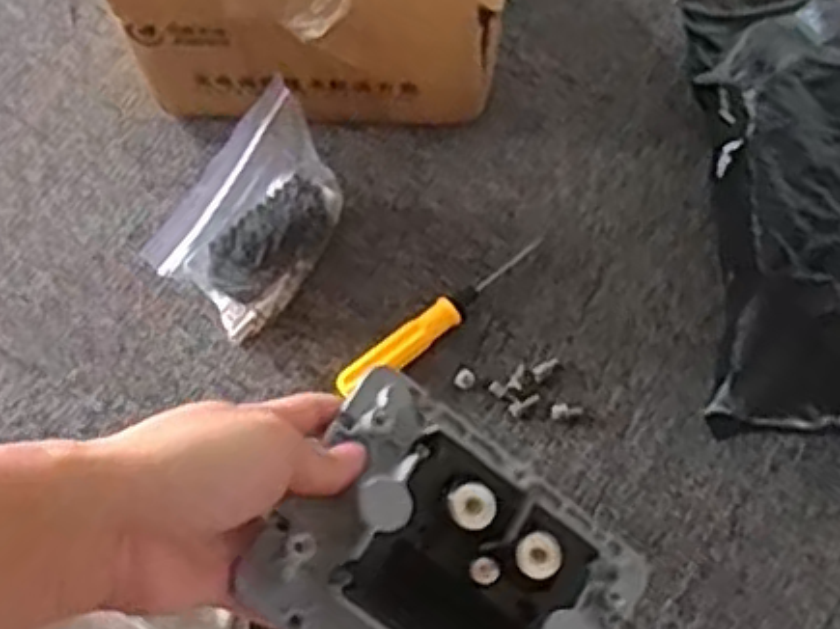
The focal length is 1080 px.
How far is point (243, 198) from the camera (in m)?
0.503
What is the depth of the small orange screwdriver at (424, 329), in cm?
54.0
